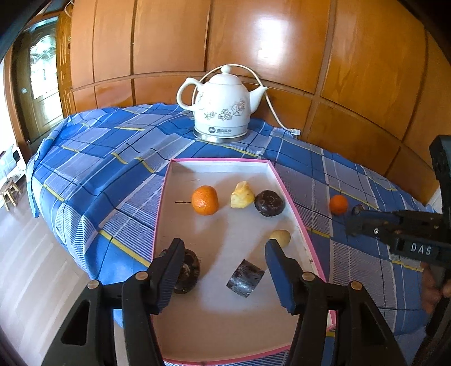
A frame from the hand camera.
[request] Of the dark round fruit located at (268, 203) and the white electric kettle, is the white electric kettle the one that isn't nearer the camera?
[reply] yes
[request] If the camera fired its flash, would the white electric kettle catch less of that light than the dark round fruit located at (268, 203)?
[reply] yes
